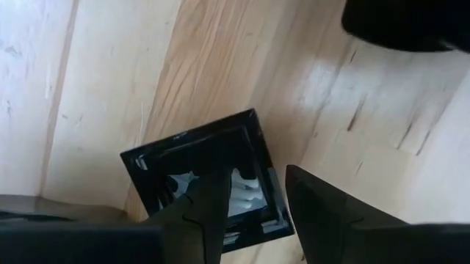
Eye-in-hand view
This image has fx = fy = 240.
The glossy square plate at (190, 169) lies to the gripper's left.
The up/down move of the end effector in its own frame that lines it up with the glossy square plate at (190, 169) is 0.3 cm up.
